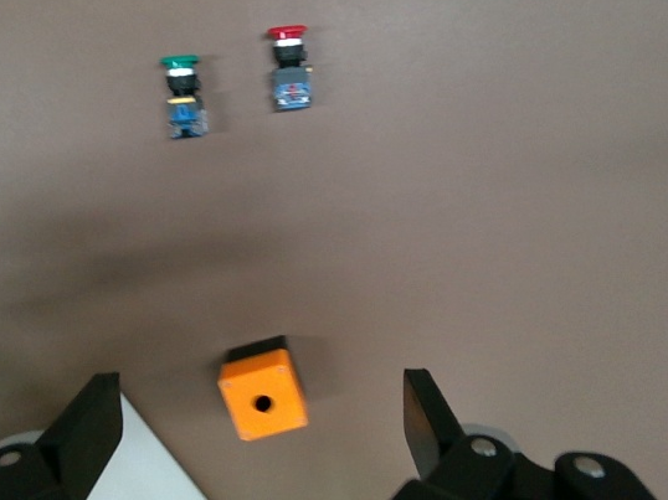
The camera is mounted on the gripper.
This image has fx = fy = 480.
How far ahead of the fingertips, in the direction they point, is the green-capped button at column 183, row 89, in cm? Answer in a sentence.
Moving straight along its axis, the tool tip reaches the level of the green-capped button at column 183, row 89 after 31.7 centimetres.
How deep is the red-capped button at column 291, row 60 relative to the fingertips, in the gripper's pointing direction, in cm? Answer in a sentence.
The fingertips would draw even with the red-capped button at column 291, row 60 after a forward move of 31.7 centimetres.
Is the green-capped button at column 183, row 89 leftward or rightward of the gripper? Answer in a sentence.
Horizontally, the green-capped button at column 183, row 89 is offset from the gripper to the left.
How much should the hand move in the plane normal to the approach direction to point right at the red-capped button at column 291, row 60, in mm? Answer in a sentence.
In the gripper's own frame, pointing the fingers straight at the red-capped button at column 291, row 60 calls for a shift of 10 millimetres to the right and 162 millimetres up.
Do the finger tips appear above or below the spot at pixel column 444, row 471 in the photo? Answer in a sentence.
The finger tips appear above the spot at pixel column 444, row 471 in the photo.
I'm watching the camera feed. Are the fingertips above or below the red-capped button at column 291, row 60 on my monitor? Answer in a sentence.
In the 2D image, the fingertips are below the red-capped button at column 291, row 60.
